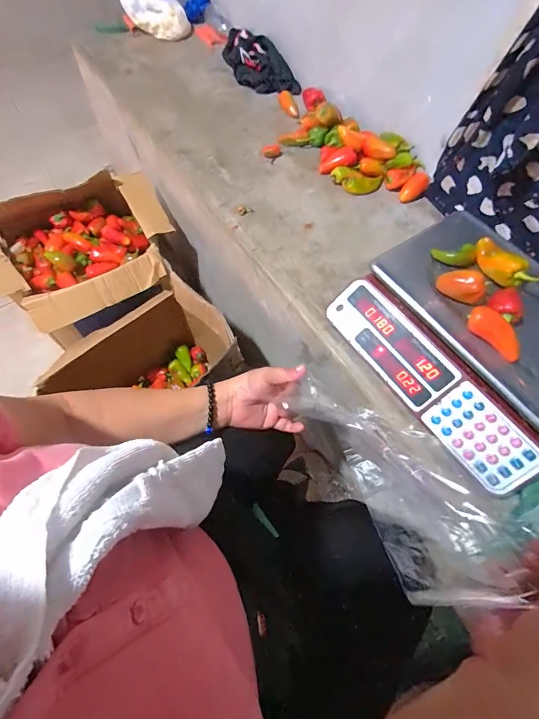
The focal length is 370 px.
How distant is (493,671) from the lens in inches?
11.85

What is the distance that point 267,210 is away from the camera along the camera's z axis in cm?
74.7

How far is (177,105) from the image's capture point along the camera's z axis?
3.202ft

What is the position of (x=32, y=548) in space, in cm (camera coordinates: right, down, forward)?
(-9.8, 7.6, 16.1)

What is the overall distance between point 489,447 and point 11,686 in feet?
1.74

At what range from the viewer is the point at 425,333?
0.54 m

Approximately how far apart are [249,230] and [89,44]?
0.94 m

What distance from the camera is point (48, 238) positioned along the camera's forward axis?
0.88 m

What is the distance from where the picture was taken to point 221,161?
0.81m

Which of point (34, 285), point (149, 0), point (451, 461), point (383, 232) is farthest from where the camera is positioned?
point (149, 0)

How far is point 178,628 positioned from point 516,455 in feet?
1.49

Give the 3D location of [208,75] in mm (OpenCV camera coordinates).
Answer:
(-176, -822, 975)

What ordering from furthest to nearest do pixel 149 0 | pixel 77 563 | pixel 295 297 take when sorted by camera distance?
pixel 149 0 → pixel 295 297 → pixel 77 563

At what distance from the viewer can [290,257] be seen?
0.70 metres

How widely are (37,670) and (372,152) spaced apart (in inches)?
35.94

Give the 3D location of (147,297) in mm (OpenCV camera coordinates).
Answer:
(-292, -156, 869)

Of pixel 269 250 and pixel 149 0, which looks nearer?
pixel 269 250

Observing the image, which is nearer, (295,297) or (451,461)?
(451,461)

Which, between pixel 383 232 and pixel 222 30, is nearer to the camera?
pixel 383 232

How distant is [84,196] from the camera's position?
937mm

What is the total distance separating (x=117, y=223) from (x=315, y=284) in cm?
61.3

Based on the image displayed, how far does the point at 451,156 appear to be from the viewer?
0.67 metres

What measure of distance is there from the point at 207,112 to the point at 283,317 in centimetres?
60.9
